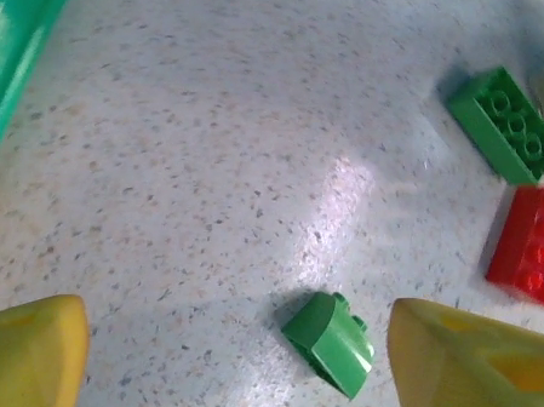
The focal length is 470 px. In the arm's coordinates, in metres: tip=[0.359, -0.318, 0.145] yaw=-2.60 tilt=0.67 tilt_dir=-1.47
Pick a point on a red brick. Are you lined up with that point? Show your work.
Red brick: pixel (534, 244)
Spot straight below the gripper: (147, 260)
Gap right in the picture: about 0.212 m
Gap up in the picture: about 0.004 m
Picture right, in the arm's axes = (cos(yaw), sin(yaw)) = (cos(-2.60), sin(-2.60)) = (-0.857, -0.516)
Picture up, in the arm's axes = (-sin(yaw), cos(yaw)) = (0.516, -0.857)
Move = gap right * picture right + gap up * picture up = 0.212 * (-0.857, -0.516) + 0.004 * (0.516, -0.857) = (-0.180, -0.113) m
Goal = tip + move = (0.359, -0.318) + (-0.180, -0.113) = (0.179, -0.431) m
Length of the move = sqrt((-0.180)^2 + (-0.113)^2) = 0.213 m
Lined up (within 0.02 m)? 0.213 >= 0.02, so no
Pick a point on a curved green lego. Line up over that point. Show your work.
Curved green lego: pixel (332, 342)
Spot straight below the gripper: (147, 260)
Gap right in the picture: about 0.078 m
Gap up in the picture: about -0.035 m
Picture right, in the arm's axes = (cos(yaw), sin(yaw)) = (cos(-2.60), sin(-2.60)) = (-0.857, -0.516)
Picture up, in the arm's axes = (-sin(yaw), cos(yaw)) = (0.516, -0.857)
Move = gap right * picture right + gap up * picture up = 0.078 * (-0.857, -0.516) + (-0.035) * (0.516, -0.857) = (-0.085, -0.010) m
Goal = tip + move = (0.359, -0.318) + (-0.085, -0.010) = (0.274, -0.328) m
Length of the move = sqrt((-0.085)^2 + (-0.010)^2) = 0.086 m
Already lined up (within 0.02 m)? 0.086 >= 0.02, so no
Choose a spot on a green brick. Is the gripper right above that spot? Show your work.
Green brick: pixel (505, 122)
Spot straight below the gripper: (147, 260)
Gap right in the picture: about 0.195 m
Gap up in the picture: about 0.072 m
Picture right, in the arm's axes = (cos(yaw), sin(yaw)) = (cos(-2.60), sin(-2.60)) = (-0.857, -0.516)
Picture up, in the arm's axes = (-sin(yaw), cos(yaw)) = (0.516, -0.857)
Move = gap right * picture right + gap up * picture up = 0.195 * (-0.857, -0.516) + 0.072 * (0.516, -0.857) = (-0.130, -0.162) m
Goal = tip + move = (0.359, -0.318) + (-0.130, -0.162) = (0.229, -0.480) m
Length of the move = sqrt((-0.130)^2 + (-0.162)^2) = 0.208 m
Lined up (within 0.02 m)? 0.208 >= 0.02, so no
